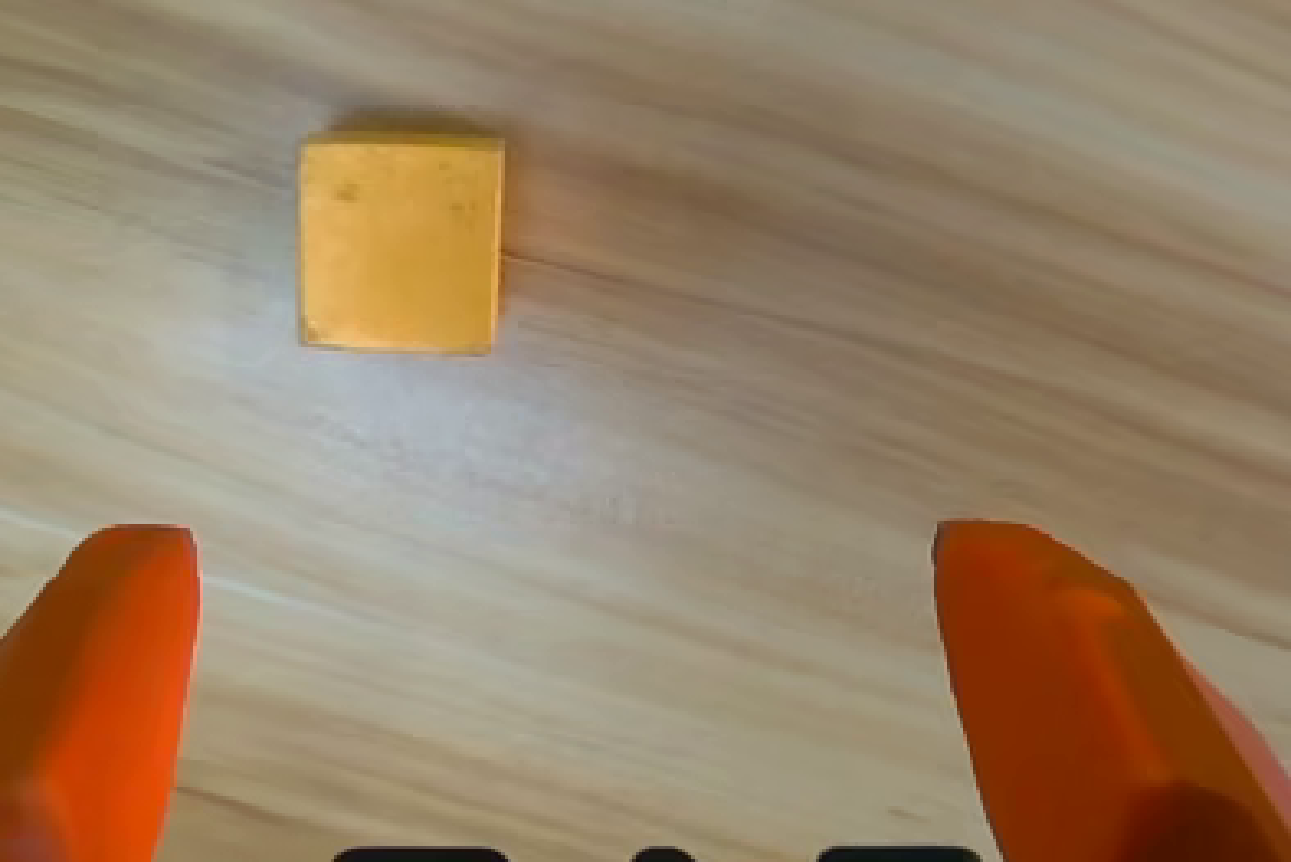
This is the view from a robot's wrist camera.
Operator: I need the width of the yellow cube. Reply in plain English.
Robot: The width across the yellow cube works out to 3.8 cm.
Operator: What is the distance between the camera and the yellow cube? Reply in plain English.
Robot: From the viewpoint of this photo, the yellow cube is 24.6 cm away.
